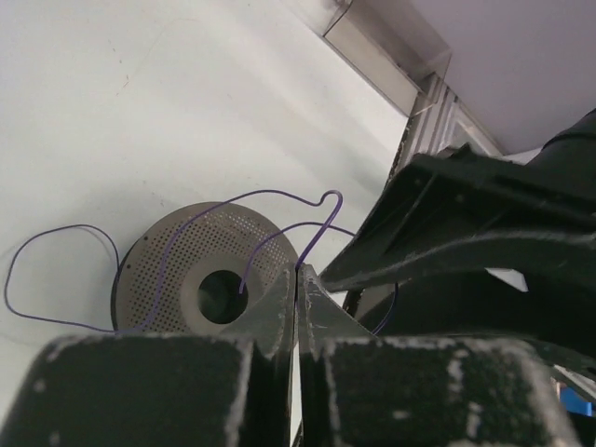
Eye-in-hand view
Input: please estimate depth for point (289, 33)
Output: Approximately 57.5 centimetres.
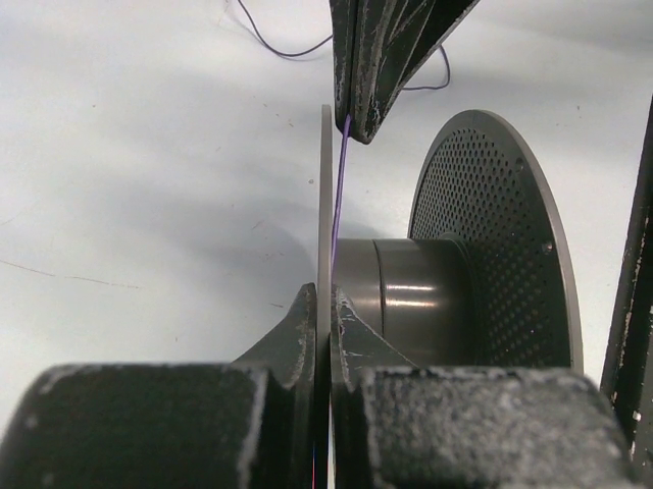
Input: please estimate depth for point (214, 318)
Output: Approximately 30.3 centimetres.
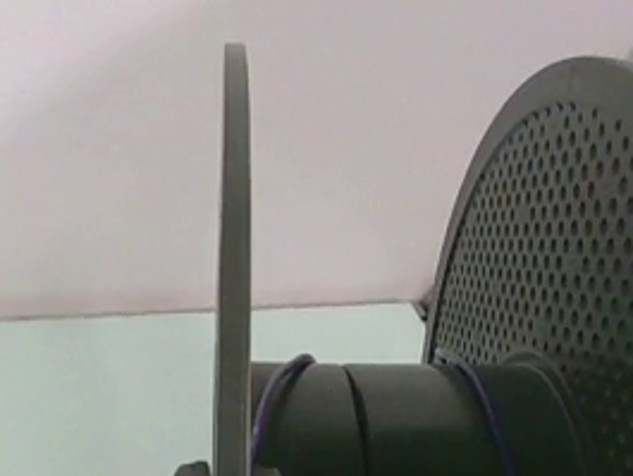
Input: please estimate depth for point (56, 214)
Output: Approximately 71.7 centimetres.
